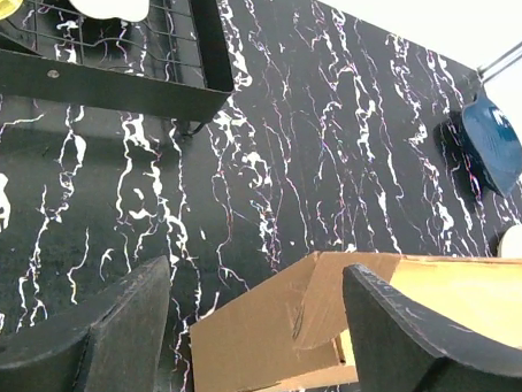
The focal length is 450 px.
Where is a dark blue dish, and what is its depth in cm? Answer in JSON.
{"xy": [491, 144], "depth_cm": 77.1}
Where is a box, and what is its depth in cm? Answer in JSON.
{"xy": [277, 339], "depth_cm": 26.9}
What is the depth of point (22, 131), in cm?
37.1
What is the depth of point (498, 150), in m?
0.776
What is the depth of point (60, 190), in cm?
36.8
